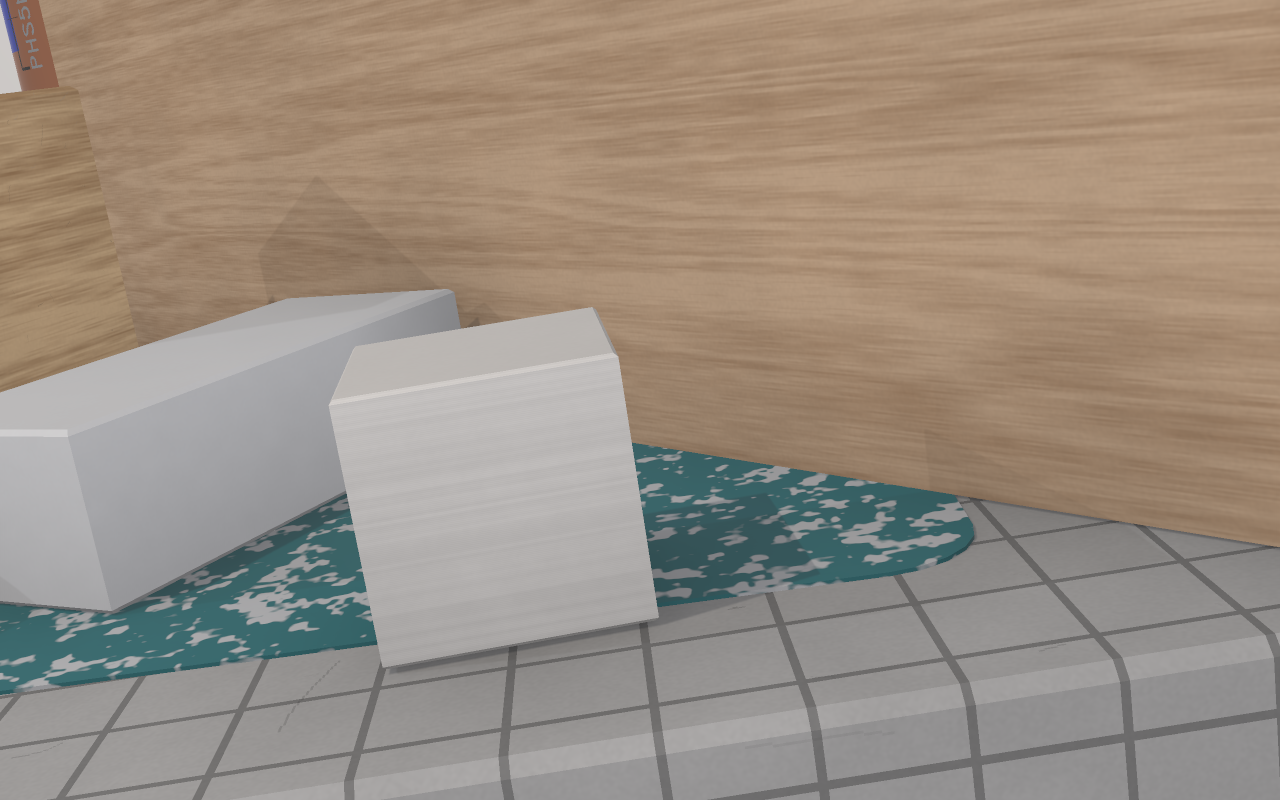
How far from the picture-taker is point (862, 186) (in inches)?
9.09

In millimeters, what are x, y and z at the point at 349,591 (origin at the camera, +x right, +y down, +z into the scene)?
(-46, 30, 232)

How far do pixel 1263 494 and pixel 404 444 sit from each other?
0.374 ft

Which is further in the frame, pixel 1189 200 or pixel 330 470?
pixel 330 470

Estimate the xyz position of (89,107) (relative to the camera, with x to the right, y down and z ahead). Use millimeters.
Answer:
(-169, -90, 449)

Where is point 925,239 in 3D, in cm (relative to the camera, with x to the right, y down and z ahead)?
(4.4, -2.5, 22.5)

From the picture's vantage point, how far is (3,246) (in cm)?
32.1

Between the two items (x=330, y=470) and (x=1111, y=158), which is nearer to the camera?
(x=1111, y=158)

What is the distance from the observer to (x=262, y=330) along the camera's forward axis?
0.30 meters

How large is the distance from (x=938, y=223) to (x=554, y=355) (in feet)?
0.21

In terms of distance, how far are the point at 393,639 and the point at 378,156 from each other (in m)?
0.16

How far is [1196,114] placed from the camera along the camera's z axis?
0.19 m

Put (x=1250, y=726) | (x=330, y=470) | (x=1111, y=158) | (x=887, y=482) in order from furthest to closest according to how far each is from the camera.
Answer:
(x=330, y=470)
(x=887, y=482)
(x=1111, y=158)
(x=1250, y=726)

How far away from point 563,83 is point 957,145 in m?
0.09

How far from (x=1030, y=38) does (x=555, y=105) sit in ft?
0.35

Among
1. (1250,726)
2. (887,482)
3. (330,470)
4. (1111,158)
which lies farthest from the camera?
(330,470)

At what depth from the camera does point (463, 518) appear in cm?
19.5

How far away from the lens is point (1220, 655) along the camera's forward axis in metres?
0.17

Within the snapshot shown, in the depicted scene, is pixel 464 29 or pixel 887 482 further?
pixel 464 29

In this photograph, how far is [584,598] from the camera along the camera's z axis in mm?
199

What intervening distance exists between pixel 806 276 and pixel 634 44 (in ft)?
0.18

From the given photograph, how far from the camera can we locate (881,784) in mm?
172

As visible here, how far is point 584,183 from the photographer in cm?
28.2
